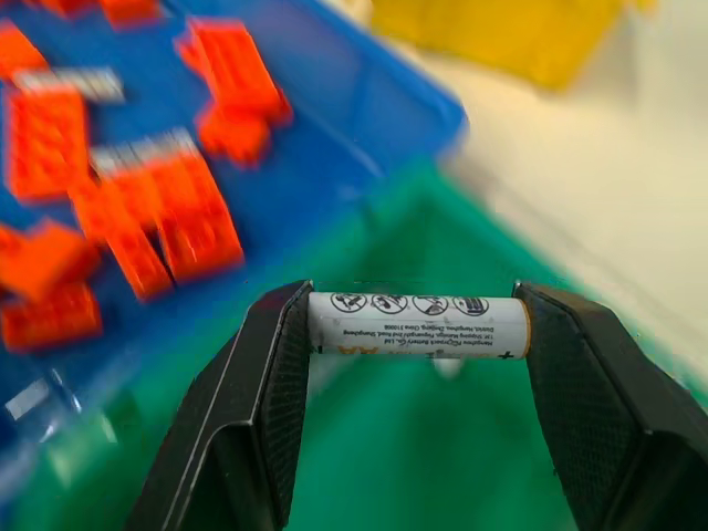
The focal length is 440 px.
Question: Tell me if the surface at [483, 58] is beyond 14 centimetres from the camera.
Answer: Yep

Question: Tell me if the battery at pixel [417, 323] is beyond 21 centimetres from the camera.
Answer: Nope

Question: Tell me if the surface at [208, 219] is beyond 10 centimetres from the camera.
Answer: Yep

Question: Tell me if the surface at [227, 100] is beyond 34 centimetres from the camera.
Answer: Nope

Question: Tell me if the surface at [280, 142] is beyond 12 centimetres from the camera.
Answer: Yep

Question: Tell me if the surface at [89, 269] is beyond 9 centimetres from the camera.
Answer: Yep

